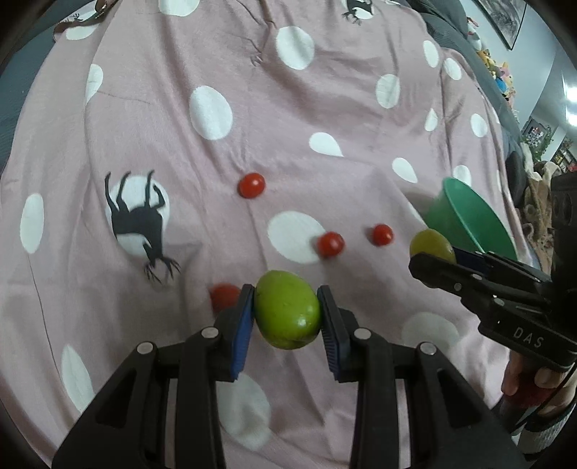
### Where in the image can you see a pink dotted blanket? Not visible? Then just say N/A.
<224, 71>

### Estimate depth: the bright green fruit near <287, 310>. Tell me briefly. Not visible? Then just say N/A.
About 9.3cm.

